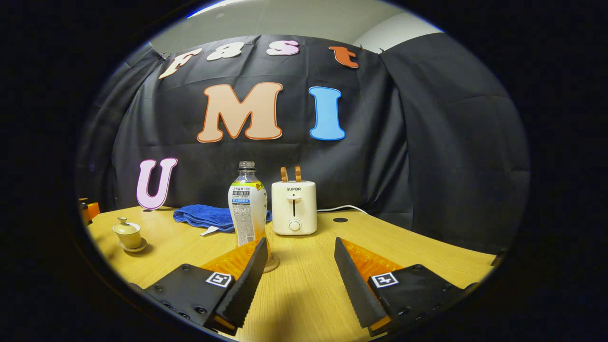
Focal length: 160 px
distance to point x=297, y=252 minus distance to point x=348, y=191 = -353 millimeters
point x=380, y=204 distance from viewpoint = 638 millimeters
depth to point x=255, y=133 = 631 millimeters
